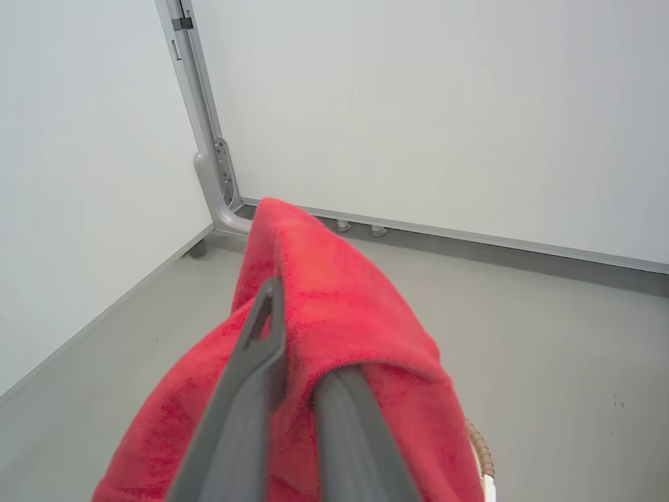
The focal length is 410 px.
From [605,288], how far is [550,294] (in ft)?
0.315

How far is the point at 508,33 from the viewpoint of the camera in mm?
619

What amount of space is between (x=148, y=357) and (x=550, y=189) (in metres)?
0.764

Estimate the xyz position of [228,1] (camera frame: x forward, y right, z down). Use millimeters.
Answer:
(750, -201, -478)

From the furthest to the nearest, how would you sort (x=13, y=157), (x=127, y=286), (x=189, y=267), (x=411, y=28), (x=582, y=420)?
(x=189, y=267) > (x=127, y=286) > (x=411, y=28) > (x=582, y=420) > (x=13, y=157)

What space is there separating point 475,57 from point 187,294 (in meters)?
0.698

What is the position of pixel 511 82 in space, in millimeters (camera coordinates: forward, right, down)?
(653, 266, -256)

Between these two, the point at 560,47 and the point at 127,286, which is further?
the point at 127,286

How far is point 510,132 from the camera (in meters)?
0.695

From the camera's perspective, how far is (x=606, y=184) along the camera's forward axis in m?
0.682

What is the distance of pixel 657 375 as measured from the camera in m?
0.628

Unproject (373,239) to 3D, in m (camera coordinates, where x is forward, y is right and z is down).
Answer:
(0.969, 0.090, -0.027)

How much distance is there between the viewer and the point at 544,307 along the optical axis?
75.6 centimetres

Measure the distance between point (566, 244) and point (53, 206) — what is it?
86.0cm

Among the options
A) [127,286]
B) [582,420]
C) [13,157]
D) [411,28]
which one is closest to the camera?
[13,157]

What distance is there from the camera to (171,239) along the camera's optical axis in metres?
0.820

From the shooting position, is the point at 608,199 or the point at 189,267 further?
the point at 189,267

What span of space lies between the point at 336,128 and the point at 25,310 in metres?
0.638

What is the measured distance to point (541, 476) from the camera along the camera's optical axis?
0.523m

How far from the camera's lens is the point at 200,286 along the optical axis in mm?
880

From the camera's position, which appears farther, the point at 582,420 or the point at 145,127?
the point at 145,127

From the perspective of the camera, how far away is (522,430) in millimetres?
571

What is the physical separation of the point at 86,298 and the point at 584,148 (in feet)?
2.784
